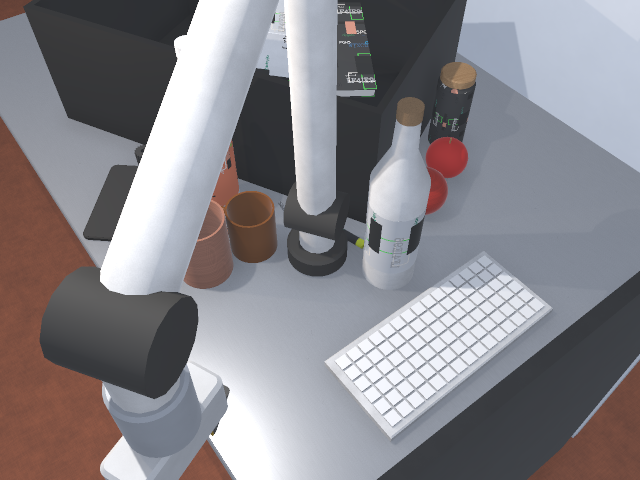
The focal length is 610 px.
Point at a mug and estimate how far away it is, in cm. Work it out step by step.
Location: (255, 237)
Edges: (244, 191), (260, 261)
Size in the image = √((260 - 244)² + (261 - 191)²) = 72 px
Real size ≈ 10.6 cm
Distance from the camera = focal length · real size / size in the image = 610 · 10.6 / 72 = 89.8 cm
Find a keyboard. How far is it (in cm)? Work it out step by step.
Location: (436, 343)
Edges: (410, 301), (471, 376)
Size in the image = √((471 - 410)² + (376 - 301)²) = 97 px
Real size ≈ 13.1 cm
Distance from the camera = focal length · real size / size in the image = 610 · 13.1 / 97 = 82.4 cm
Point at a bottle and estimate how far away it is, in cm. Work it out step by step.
Location: (397, 203)
Edges: (369, 190), (428, 196)
Size in the image = √((428 - 369)² + (196 - 190)²) = 59 px
Real size ≈ 7.2 cm
Distance from the camera = focal length · real size / size in the image = 610 · 7.2 / 59 = 74.4 cm
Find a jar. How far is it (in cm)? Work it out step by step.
Location: (452, 101)
Edges: (446, 136), (460, 62)
Size in the image = √((460 - 446)² + (136 - 62)²) = 75 px
Real size ≈ 12.1 cm
Distance from the camera = focal length · real size / size in the image = 610 · 12.1 / 75 = 98.4 cm
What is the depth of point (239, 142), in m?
0.957
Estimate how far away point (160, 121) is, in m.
0.407
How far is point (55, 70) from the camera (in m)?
1.037
